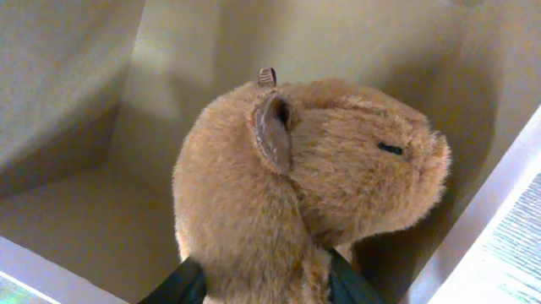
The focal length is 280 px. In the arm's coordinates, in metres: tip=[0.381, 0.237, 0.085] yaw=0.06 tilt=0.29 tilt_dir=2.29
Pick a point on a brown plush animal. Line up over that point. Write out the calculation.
Brown plush animal: at (313, 194)
Going straight down, the gripper lands at: (267, 251)
Offset right in the picture ~ 0.015 m
Offset up in the picture ~ 0.025 m
Picture right, in the arm's axes = (cos(yaw), sin(yaw)) = (cos(0.06), sin(0.06)) = (0.998, 0.060)
Picture up, in the arm's axes = (-sin(yaw), cos(yaw)) = (-0.060, 0.998)
Move = offset right * picture right + offset up * picture up = 0.015 * (0.998, 0.060) + 0.025 * (-0.060, 0.998) = (0.013, 0.026) m
New position = tip + move = (0.381, 0.237) + (0.013, 0.026) = (0.394, 0.263) m
Distance to move = sqrt(0.013**2 + 0.026**2) = 0.029 m
Already lined up (within 0.02 m)? 0.029 >= 0.02, so no
